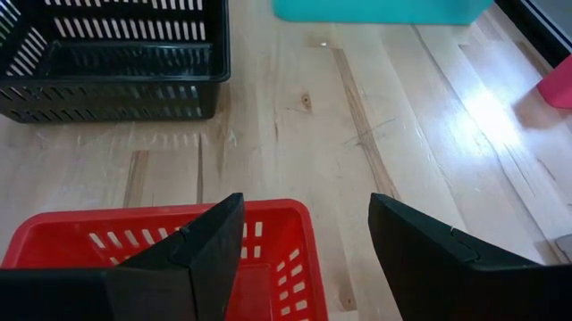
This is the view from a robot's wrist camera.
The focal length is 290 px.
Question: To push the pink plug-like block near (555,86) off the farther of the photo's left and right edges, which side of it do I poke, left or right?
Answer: Right

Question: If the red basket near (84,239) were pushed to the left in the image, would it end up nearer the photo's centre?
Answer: No

